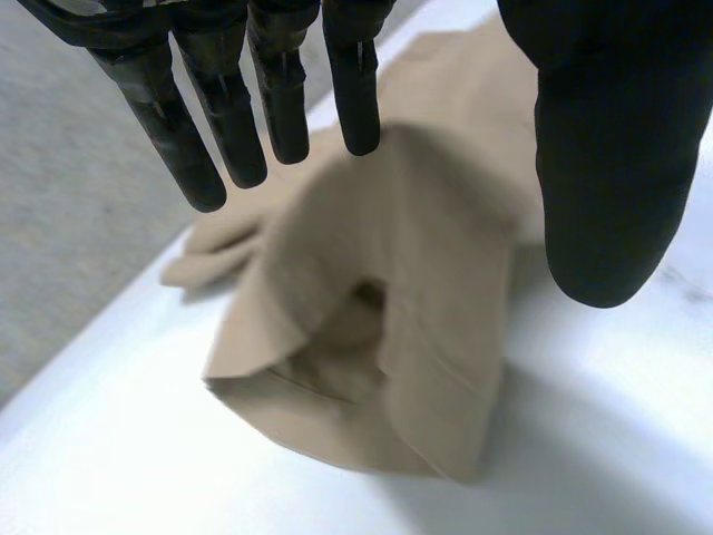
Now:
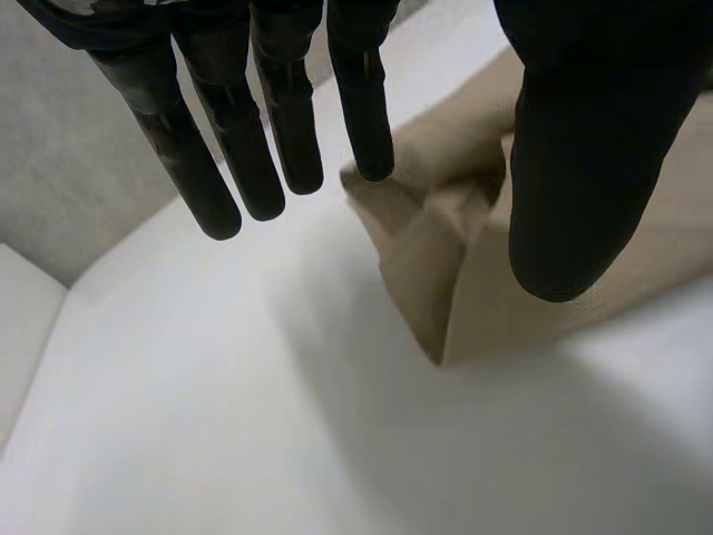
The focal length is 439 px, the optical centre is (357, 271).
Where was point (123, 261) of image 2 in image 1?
[32, 399]
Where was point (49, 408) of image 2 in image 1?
out of view
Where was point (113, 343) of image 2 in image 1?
[21, 476]
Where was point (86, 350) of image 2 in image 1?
out of view
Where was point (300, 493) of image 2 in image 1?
out of view
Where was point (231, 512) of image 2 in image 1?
out of view
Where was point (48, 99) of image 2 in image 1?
out of view
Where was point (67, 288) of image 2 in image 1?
out of view
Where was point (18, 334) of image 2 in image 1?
out of view
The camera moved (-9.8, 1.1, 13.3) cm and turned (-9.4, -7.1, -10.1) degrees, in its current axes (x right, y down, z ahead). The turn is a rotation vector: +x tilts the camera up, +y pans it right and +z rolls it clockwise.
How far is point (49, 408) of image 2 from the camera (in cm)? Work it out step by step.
Match in image 1: out of view, so can't triangulate
Depth by eye: about 35.4 cm
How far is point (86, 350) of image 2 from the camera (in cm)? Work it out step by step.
Match in image 1: out of view, so can't triangulate
Depth by eye: about 39.2 cm
